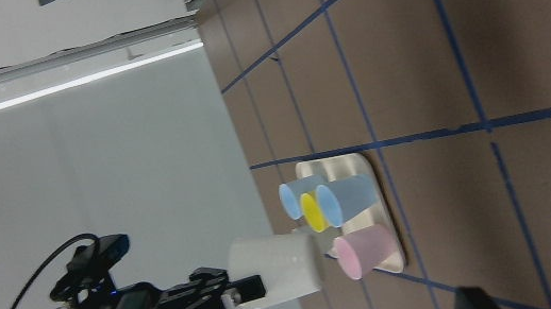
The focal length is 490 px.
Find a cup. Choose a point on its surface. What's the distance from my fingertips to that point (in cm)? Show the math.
Where the fingertips would meet: pixel (300, 304), depth ≈ 16.0 cm
Cup: pixel (363, 250), depth ≈ 81.2 cm
Ahead = object depth - fingertip depth = 81.2 - 16.0 = 65.2 cm
Right of the fingertips ≈ 14.8 cm
Down from the fingertips ≈ 15.5 cm
Total distance = √(ahead² + right² + down²) = √(65.2² + 14.8² + 15.5²) = 68.6 cm
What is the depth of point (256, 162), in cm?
138.3
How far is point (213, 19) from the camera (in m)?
1.310
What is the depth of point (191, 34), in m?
1.482
